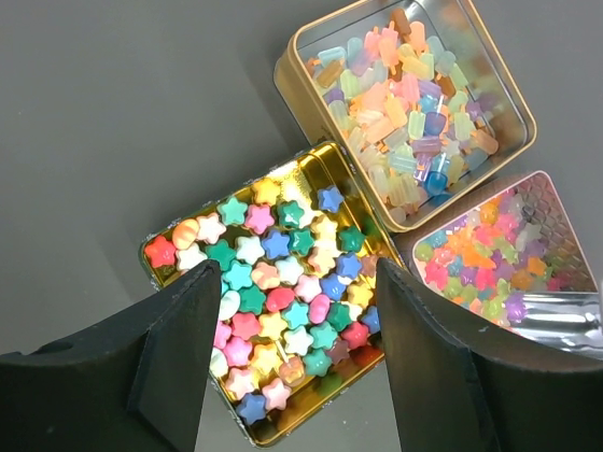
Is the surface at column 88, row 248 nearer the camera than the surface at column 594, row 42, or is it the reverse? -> the surface at column 88, row 248
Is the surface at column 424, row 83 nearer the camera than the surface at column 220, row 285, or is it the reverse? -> the surface at column 220, row 285
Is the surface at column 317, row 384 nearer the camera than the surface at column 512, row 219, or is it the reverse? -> the surface at column 317, row 384
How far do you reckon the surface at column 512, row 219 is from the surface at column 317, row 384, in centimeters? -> 25.6 centimetres
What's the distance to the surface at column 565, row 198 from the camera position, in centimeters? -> 46.7 centimetres
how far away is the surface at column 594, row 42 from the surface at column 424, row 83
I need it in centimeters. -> 26.1 centimetres
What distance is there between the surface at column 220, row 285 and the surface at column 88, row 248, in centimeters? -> 20.8 centimetres
